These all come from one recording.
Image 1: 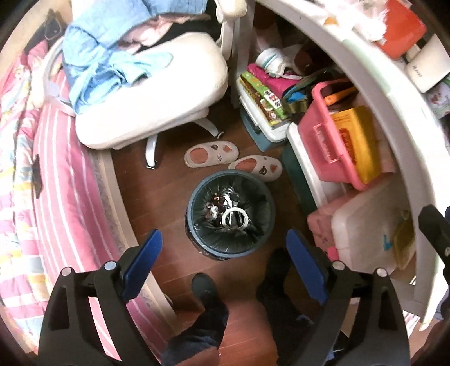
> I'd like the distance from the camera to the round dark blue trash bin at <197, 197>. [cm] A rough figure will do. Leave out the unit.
55
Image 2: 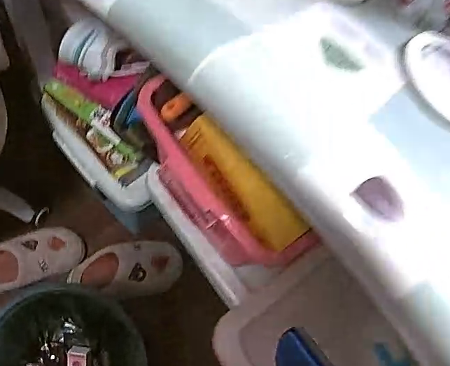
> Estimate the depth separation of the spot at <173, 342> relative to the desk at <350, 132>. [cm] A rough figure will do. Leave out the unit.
59
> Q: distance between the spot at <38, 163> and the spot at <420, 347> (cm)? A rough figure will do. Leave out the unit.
99
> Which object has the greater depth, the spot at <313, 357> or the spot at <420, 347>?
spot at <420, 347>
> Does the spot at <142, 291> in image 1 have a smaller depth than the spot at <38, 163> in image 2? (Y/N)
Y.
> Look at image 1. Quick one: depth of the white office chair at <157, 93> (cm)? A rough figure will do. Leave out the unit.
38
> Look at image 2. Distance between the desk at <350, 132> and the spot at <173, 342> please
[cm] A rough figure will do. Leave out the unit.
73
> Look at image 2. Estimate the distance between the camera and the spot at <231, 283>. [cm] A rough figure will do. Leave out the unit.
65
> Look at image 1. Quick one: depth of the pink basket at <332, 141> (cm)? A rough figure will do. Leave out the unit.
31
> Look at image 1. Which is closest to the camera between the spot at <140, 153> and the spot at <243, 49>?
spot at <243, 49>
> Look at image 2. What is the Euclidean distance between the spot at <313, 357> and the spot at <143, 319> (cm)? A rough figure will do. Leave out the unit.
86
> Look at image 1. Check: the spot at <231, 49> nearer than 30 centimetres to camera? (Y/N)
N.
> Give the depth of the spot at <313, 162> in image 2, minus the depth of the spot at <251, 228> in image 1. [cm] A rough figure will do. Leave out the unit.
-31
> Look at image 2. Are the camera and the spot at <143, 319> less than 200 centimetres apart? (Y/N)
Y.
